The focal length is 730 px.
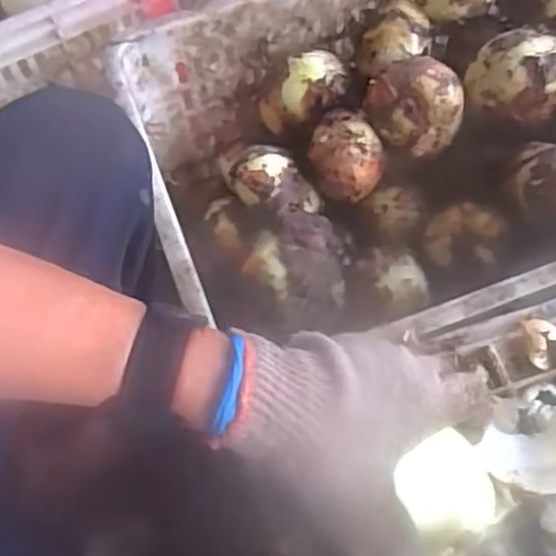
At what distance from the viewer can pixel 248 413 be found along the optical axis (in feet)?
1.035

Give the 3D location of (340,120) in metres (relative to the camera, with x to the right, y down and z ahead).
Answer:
(0.055, -0.138, 0.629)

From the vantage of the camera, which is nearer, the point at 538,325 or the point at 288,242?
the point at 538,325

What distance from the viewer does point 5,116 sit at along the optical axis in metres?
0.439

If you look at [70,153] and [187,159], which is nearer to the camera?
[70,153]

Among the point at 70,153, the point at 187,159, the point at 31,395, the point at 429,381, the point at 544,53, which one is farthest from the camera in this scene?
the point at 187,159

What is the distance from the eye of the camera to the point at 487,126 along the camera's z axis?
0.632 metres

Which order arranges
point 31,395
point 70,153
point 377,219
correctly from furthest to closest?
point 377,219 > point 70,153 > point 31,395

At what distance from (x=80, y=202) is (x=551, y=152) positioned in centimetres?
37.0

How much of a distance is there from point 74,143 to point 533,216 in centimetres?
36.1

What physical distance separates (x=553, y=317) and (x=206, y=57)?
0.391 meters

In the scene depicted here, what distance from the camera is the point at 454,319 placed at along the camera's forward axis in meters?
0.486

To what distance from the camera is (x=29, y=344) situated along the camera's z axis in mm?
301

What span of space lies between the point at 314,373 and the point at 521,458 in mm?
160

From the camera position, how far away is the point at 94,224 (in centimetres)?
45.5

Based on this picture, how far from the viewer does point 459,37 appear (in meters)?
0.730

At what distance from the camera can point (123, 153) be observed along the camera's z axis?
1.464 ft

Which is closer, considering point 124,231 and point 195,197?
point 124,231

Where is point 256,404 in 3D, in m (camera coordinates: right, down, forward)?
(-0.009, 0.054, 0.315)

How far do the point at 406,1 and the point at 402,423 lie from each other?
0.460 meters

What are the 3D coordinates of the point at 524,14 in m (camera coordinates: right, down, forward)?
(0.236, -0.252, 0.677)

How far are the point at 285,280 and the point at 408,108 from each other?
17.8 cm

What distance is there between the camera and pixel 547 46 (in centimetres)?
59.2
